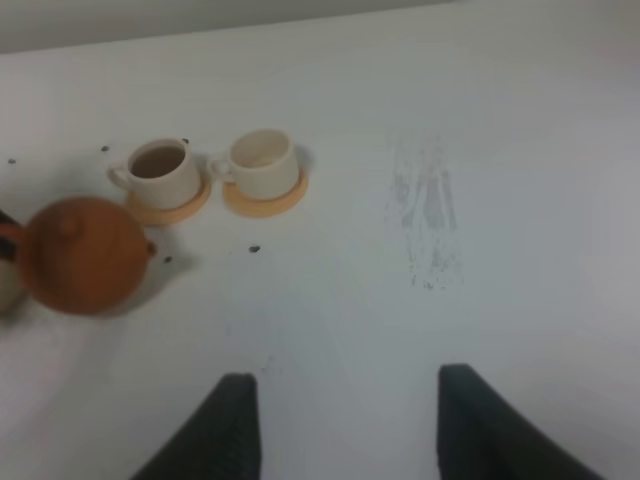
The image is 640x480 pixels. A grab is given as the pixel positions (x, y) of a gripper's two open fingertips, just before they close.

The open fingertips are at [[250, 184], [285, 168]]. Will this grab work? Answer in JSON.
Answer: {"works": false, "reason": "too_narrow"}

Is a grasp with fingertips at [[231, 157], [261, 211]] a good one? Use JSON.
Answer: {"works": true}

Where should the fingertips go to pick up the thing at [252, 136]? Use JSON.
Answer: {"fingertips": [[230, 195], [304, 157]]}

